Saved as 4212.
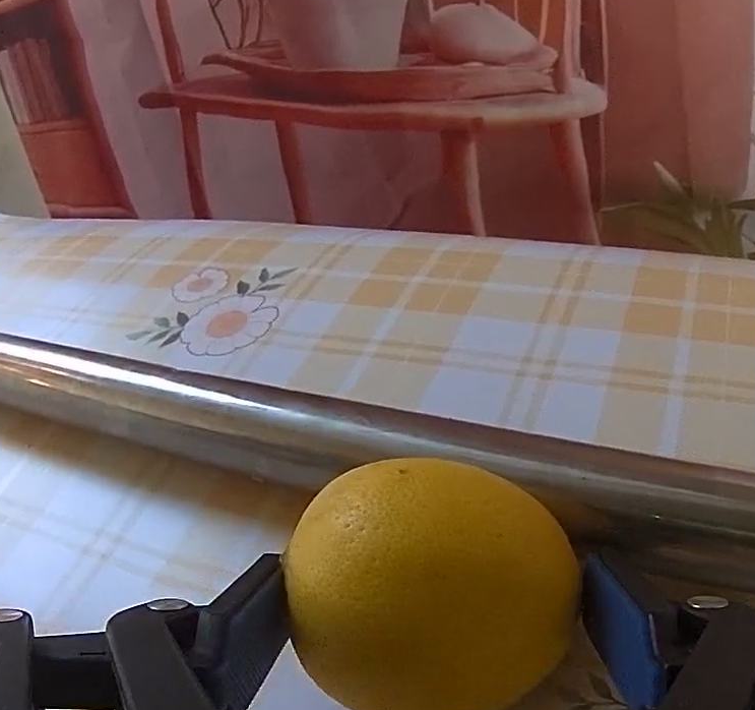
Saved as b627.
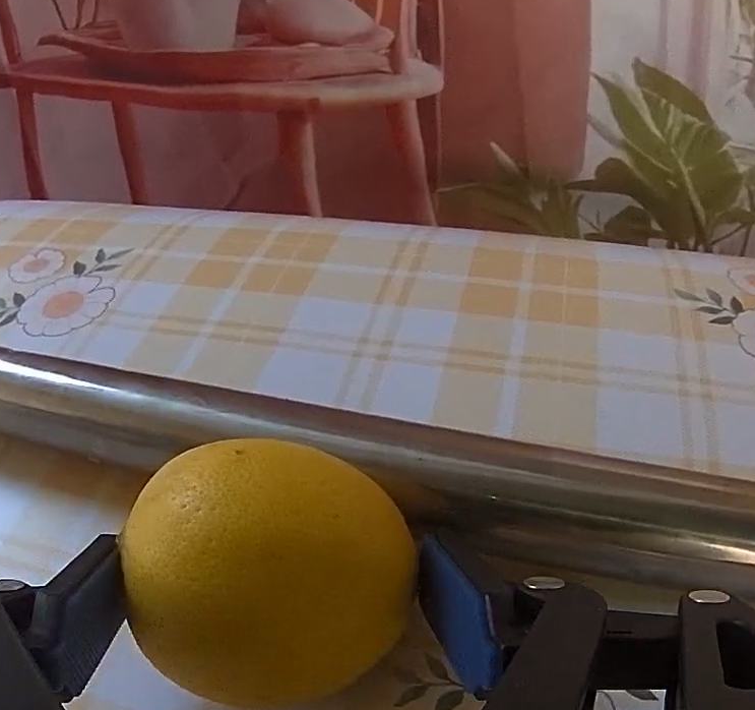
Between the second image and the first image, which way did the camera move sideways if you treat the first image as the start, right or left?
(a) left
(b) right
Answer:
b
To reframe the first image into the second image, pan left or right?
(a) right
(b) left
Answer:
a
